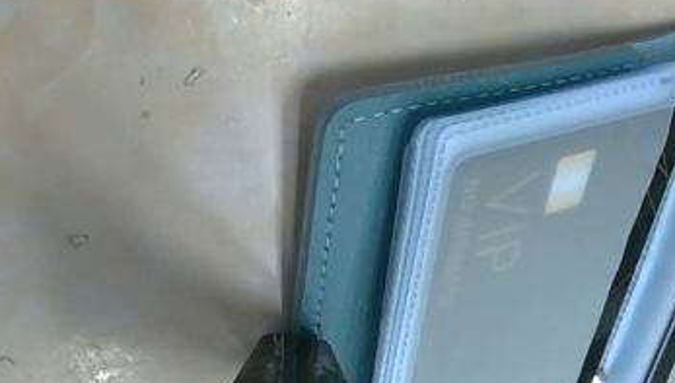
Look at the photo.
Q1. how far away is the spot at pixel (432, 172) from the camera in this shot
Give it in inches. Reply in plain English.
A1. It's 5.0 in away.

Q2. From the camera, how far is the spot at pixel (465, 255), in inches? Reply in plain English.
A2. Looks like 5.5 in.

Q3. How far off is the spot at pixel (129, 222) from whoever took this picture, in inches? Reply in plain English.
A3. 4.8 in from the camera.

